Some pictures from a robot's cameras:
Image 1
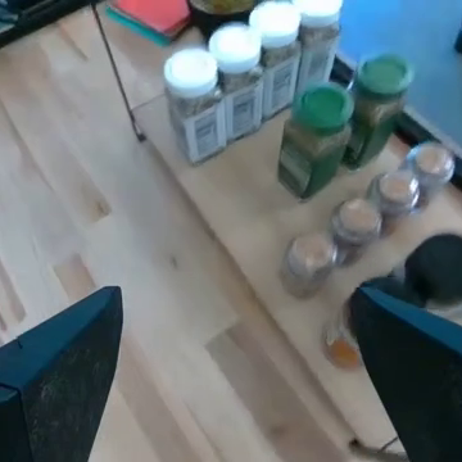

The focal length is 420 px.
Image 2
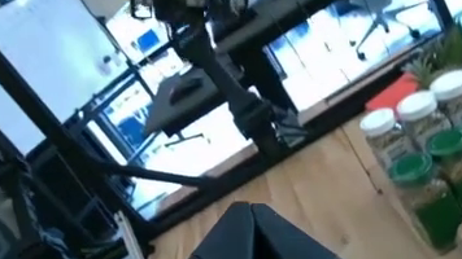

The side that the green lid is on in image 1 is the right.
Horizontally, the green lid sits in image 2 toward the right.
